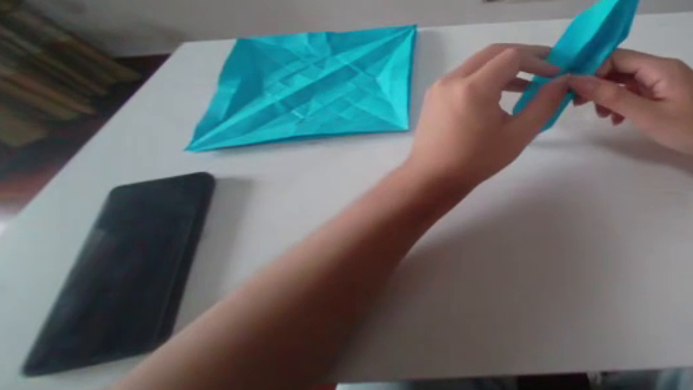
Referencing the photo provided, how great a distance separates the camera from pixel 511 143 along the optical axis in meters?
0.246

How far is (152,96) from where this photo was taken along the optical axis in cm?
53.2

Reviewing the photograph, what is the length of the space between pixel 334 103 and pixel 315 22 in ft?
3.647

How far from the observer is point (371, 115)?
1.311 ft

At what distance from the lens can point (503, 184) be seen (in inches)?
12.17

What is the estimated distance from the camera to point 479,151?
0.243 m

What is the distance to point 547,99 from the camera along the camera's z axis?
0.236m

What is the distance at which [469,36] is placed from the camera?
0.442 meters

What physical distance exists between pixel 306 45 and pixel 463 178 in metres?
0.348

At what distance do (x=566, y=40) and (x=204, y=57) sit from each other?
0.453m

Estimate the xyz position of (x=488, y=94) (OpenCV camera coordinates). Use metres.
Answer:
(0.078, -0.075, 0.226)

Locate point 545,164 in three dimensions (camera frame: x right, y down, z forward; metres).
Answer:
(0.152, -0.024, 0.304)

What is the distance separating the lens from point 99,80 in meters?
1.845

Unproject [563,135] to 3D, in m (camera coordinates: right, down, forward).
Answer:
(0.179, -0.059, 0.317)

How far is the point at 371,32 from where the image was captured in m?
0.482
